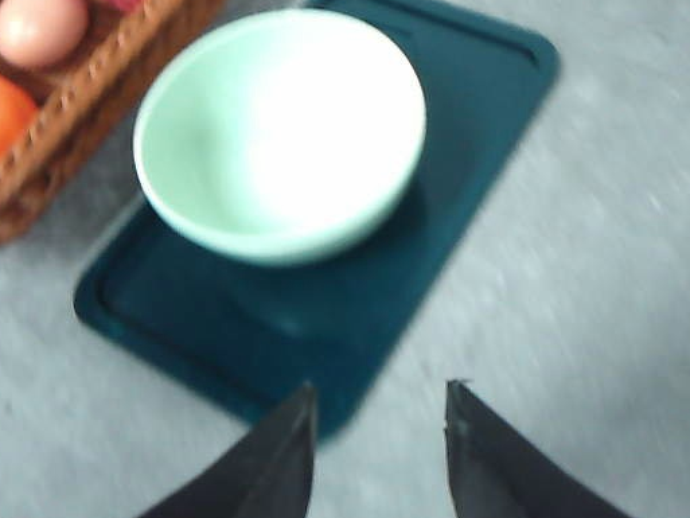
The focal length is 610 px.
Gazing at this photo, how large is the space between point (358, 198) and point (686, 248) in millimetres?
163

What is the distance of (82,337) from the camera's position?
320mm

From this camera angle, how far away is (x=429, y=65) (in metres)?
0.356

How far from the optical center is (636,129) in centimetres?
32.0

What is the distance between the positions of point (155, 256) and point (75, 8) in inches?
6.59

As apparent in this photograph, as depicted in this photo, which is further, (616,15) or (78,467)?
(616,15)

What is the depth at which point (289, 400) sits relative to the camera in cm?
11.7

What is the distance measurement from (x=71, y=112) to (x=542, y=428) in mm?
268

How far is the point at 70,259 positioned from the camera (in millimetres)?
342

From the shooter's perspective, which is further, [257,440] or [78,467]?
[78,467]

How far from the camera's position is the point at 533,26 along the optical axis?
36.0 centimetres

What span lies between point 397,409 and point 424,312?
0.049 metres

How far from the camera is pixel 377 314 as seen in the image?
296 millimetres

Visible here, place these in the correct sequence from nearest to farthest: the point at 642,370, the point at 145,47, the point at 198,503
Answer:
the point at 198,503 → the point at 642,370 → the point at 145,47

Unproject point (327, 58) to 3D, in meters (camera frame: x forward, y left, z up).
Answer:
(0.315, 0.009, 0.104)

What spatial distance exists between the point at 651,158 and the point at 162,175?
24.7cm

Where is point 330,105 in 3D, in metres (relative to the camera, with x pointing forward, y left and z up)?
(0.324, 0.008, 0.082)

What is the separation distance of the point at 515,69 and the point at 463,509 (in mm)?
294

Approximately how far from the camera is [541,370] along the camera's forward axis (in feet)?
0.907

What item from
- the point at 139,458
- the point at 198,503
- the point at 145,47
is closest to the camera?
the point at 198,503

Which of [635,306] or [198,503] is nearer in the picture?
[198,503]

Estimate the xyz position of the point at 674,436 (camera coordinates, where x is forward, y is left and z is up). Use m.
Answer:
(0.256, -0.142, -0.076)

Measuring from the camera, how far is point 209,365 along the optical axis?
11.76 inches
